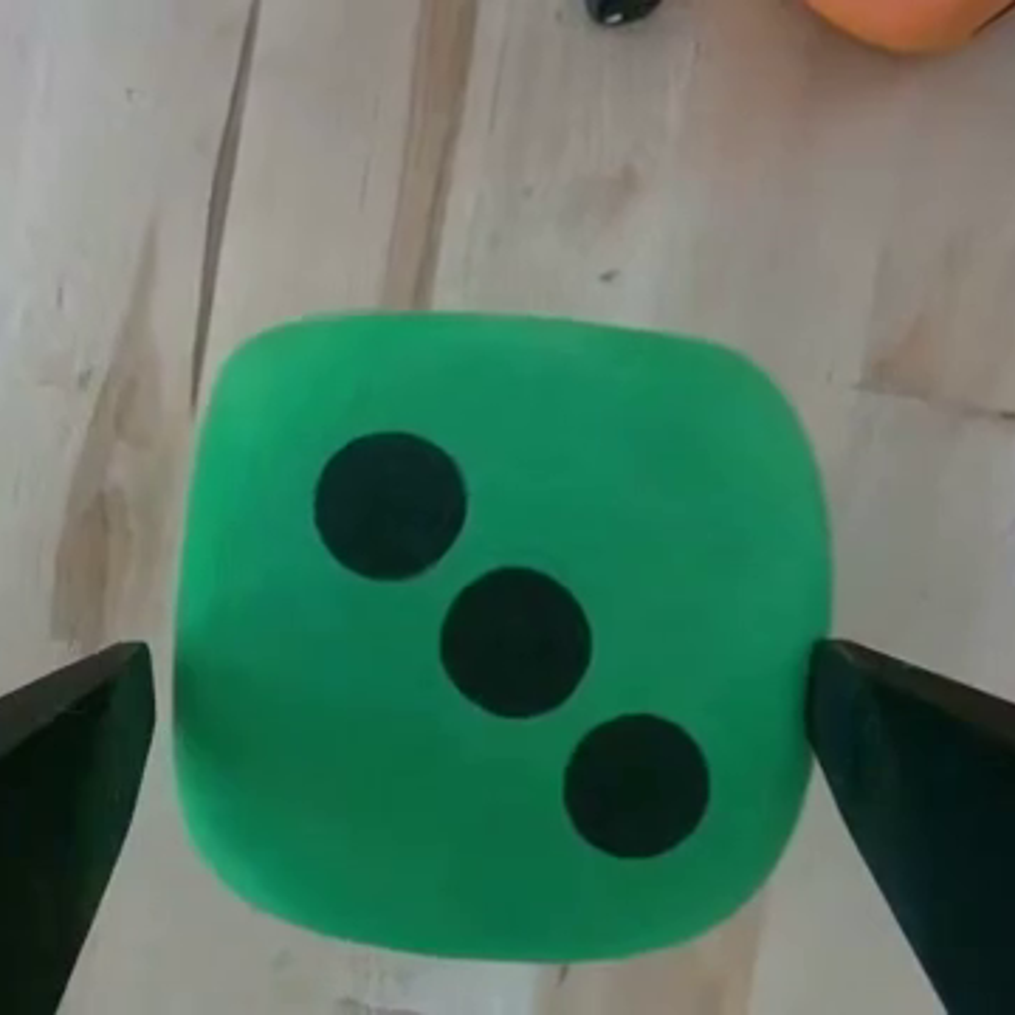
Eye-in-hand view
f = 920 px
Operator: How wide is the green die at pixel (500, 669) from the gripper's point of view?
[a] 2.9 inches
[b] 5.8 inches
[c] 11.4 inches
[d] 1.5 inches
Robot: [a] 2.9 inches
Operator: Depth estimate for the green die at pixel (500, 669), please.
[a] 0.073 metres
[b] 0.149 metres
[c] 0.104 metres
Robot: [c] 0.104 metres
